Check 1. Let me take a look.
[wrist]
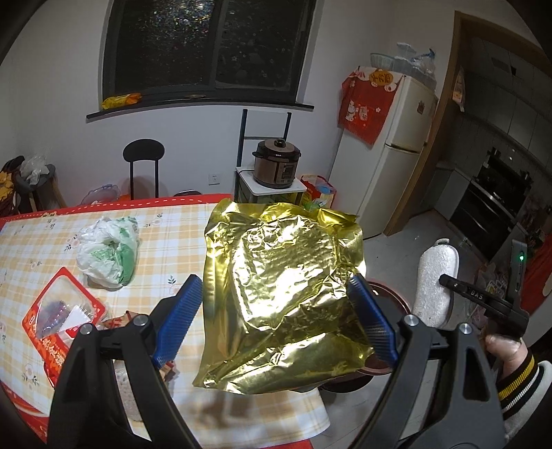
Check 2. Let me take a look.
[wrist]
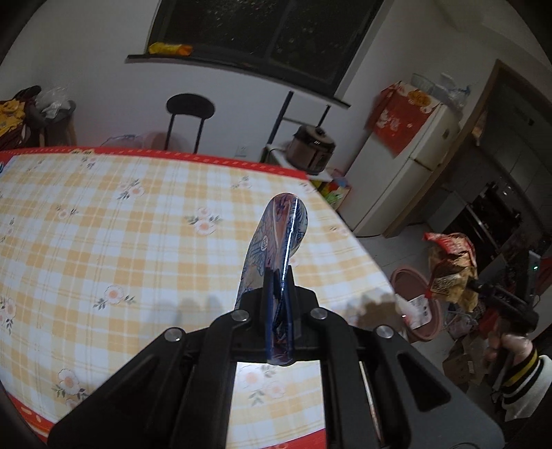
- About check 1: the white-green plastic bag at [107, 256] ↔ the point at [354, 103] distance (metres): 1.66
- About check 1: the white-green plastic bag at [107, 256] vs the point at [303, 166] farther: point at [303, 166]
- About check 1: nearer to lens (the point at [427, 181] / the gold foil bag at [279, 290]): gold foil bag at [279, 290]
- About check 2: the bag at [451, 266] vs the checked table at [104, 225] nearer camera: bag
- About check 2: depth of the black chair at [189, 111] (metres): 0.85
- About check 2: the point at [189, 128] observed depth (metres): 1.18
